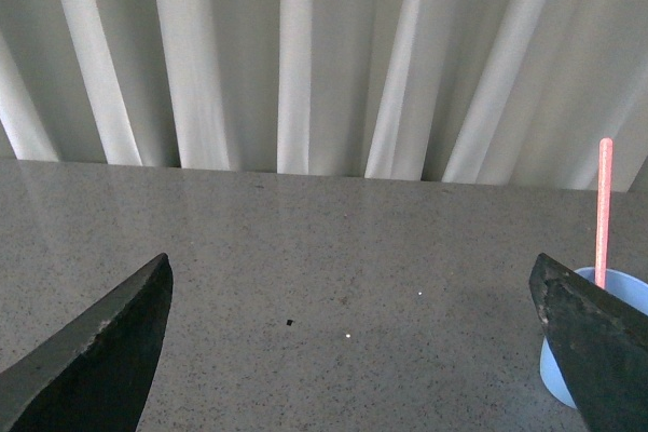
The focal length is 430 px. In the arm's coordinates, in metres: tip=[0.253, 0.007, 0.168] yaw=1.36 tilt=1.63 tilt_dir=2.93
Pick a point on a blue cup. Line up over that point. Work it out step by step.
Blue cup: pixel (629, 288)
Going straight down, the gripper lands: below the image
Offset right in the image ~ 0.254 m
Offset up in the image ~ 0.184 m
Image right, in the arm's axes = (cos(yaw), sin(yaw)) = (cos(1.36), sin(1.36)) = (0.209, 0.978)
Image up, in the arm's axes = (-sin(yaw), cos(yaw)) = (-0.978, 0.209)
Move = offset right * image right + offset up * image up = 0.254 * (0.209, 0.978) + 0.184 * (-0.978, 0.209) = (-0.127, 0.287) m
New position = tip + move = (0.253, 0.007) + (-0.127, 0.287) = (0.126, 0.294) m
Length of the move = sqrt((-0.127)**2 + 0.287**2) = 0.314 m
Lined up already (within 0.02 m)? 0.314 >= 0.02, so no
